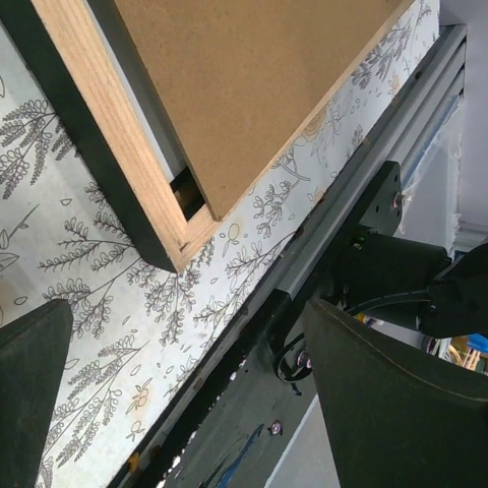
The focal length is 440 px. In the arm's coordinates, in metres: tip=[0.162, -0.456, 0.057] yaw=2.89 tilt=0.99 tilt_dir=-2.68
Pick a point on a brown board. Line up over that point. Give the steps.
Brown board: at (248, 60)
Where the gripper would land: (110, 275)
Error right in the image ≈ 0.056 m
Error up in the image ≈ 0.084 m
Image right, in the arm's axes = (cos(yaw), sin(yaw)) = (cos(2.89), sin(2.89)) = (-0.969, 0.249)
Image up, in the arm's axes = (-sin(yaw), cos(yaw)) = (-0.249, -0.969)
Move = error right * image right + error up * image up = 0.056 * (-0.969, 0.249) + 0.084 * (-0.249, -0.969) = (-0.075, -0.067) m
Goal = tip + move = (0.162, -0.456) + (-0.075, -0.067) = (0.087, -0.523) m
Length of the move = sqrt((-0.075)^2 + (-0.067)^2) = 0.101 m
Lined up before moving (within 0.02 m)? 0.101 >= 0.02, so no
